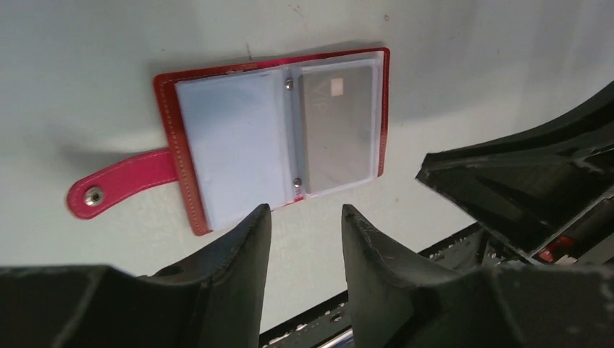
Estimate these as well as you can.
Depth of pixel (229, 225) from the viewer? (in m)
0.209 metres.

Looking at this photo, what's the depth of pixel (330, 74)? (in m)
0.199 metres.

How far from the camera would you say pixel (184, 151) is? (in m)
0.180 metres.

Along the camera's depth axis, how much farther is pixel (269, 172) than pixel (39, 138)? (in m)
0.059 metres.

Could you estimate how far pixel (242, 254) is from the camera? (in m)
0.087 metres.

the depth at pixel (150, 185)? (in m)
0.181 metres.

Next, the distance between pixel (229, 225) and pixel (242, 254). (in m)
0.128 metres.

